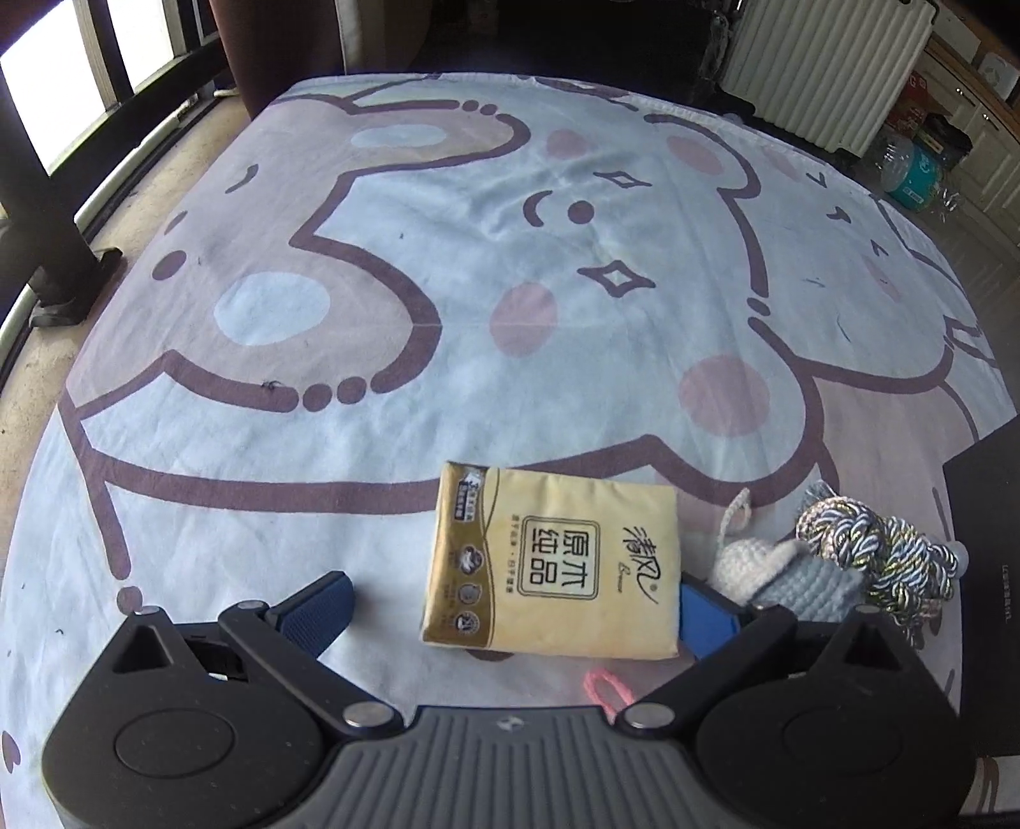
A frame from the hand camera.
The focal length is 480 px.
[request] Tell me the distance from the viewpoint to the cartoon-print cloth at (412, 275).
A: 8 in
B: 4 in
[reply] A
[request] Tell me the distance from the viewpoint to the yellow rectangular tissue pack at (558, 565). Round it.
[reply] 5 in.
[request] how wide would u say the yellow rectangular tissue pack at (558, 565) is
A: 1 in
B: 3 in
[reply] B
